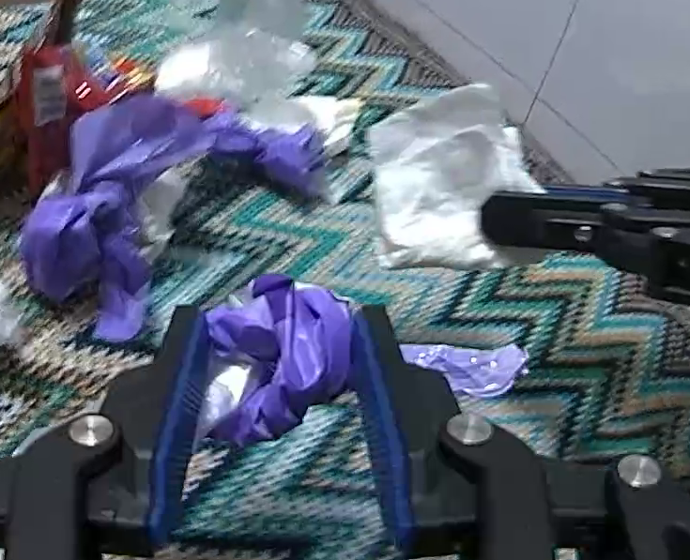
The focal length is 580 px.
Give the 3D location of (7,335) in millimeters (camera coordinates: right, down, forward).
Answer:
(-113, 23, 172)

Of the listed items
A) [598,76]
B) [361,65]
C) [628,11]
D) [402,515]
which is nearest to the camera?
[402,515]

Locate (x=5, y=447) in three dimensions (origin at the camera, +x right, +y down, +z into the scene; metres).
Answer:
(-0.118, 0.066, 0.176)

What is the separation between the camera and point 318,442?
216 mm

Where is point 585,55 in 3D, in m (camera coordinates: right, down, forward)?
(0.356, -0.306, 0.737)

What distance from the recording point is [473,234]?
20.1 centimetres

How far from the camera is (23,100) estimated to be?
19.9cm

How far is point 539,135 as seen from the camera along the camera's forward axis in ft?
2.818

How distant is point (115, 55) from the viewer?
34.6 cm

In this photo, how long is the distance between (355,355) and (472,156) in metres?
0.106

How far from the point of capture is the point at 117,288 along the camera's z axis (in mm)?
221

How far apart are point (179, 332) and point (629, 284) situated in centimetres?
29.0

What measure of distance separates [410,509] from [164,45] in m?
0.375

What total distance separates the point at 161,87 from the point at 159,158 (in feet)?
0.265

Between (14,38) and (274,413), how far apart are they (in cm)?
35.5

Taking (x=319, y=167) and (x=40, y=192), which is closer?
(x=40, y=192)

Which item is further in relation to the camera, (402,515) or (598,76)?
(598,76)

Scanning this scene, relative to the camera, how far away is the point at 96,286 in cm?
23.2

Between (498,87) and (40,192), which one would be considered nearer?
(40,192)

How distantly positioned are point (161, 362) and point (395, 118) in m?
0.129

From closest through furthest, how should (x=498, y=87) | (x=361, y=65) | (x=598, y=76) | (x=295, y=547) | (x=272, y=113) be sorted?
(x=295, y=547) → (x=272, y=113) → (x=361, y=65) → (x=598, y=76) → (x=498, y=87)

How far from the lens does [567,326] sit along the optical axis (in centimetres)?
28.6

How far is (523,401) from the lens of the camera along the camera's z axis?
251mm
